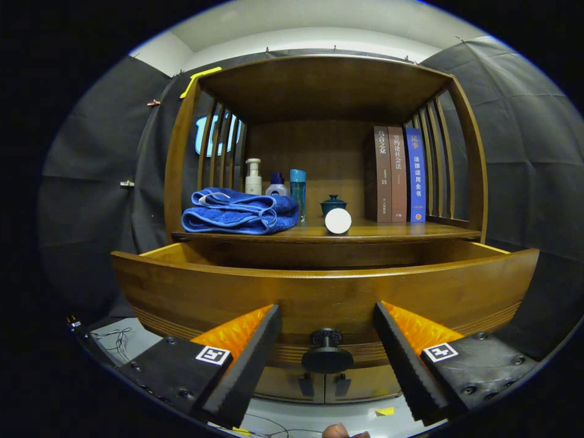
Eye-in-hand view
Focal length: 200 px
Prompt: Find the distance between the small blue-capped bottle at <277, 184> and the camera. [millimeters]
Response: roughly 509 millimeters

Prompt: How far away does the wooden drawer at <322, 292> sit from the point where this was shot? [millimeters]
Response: roughly 134 millimeters

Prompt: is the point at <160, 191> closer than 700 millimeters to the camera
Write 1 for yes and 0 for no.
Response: 0

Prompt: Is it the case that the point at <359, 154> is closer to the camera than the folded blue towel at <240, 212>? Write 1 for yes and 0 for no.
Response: 0

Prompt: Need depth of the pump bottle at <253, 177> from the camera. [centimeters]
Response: roughly 50 centimeters

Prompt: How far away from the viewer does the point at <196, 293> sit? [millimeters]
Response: roughly 152 millimeters

